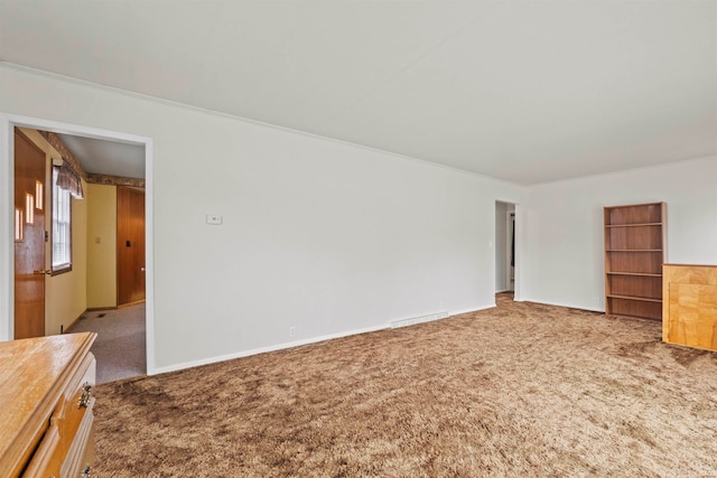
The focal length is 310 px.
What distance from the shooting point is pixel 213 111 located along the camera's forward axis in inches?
123

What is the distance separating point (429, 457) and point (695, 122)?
4397 mm

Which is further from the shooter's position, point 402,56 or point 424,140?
point 424,140

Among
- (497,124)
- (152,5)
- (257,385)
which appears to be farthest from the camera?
(497,124)

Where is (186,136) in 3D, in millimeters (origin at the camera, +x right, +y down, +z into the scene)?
(-1700, -1019, 3053)

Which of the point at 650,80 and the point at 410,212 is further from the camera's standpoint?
the point at 410,212

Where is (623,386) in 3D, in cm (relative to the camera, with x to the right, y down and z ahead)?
(225, 126, 262)

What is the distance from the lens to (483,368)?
3012 millimetres

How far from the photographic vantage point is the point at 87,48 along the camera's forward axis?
2.14m

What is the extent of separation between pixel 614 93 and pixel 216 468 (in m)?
4.08

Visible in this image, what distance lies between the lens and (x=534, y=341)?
12.6ft

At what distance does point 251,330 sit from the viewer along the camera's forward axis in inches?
132

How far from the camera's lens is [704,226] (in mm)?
4598

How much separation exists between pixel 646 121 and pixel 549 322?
2.94m

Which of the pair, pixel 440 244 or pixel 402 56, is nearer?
pixel 402 56

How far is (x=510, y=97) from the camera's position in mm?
2818

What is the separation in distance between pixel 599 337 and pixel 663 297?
0.86m

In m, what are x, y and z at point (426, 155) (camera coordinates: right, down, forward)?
(1.02, -1.26, 4.64)

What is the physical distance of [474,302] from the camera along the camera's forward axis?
568cm

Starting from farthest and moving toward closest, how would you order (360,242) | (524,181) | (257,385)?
1. (524,181)
2. (360,242)
3. (257,385)

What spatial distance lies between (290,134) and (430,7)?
7.44 ft

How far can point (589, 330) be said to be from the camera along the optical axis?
432 centimetres

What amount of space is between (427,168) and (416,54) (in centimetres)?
294
